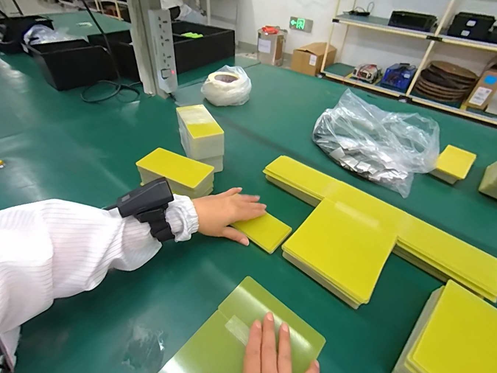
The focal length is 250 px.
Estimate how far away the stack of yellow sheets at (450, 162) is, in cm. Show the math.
Edge pixels: (461, 148), (444, 181)
True size ~ 9.4 cm
Size in pixels = sqrt((461 - 444)**2 + (181 - 148)**2) = 37 px
Depth = focal length * true size / size in pixels = 250 * 9.4 / 37 = 63.5 cm
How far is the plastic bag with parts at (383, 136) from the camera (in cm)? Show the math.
Edge pixels: (323, 112), (434, 167)
True size ~ 33.7 cm
Size in pixels = sqrt((434 - 323)**2 + (167 - 112)**2) = 124 px
Depth = focal length * true size / size in pixels = 250 * 33.7 / 124 = 67.9 cm
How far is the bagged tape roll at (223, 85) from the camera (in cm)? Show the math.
Edge pixels: (201, 86), (251, 86)
True size ~ 18.0 cm
Size in pixels = 251 - 201 = 50 px
Depth = focal length * true size / size in pixels = 250 * 18.0 / 50 = 90.0 cm
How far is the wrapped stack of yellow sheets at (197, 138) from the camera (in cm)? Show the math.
Edge pixels: (205, 106), (214, 172)
True size ~ 15.9 cm
Size in pixels = sqrt((214 - 205)**2 + (172 - 106)**2) = 67 px
Depth = focal length * true size / size in pixels = 250 * 15.9 / 67 = 59.3 cm
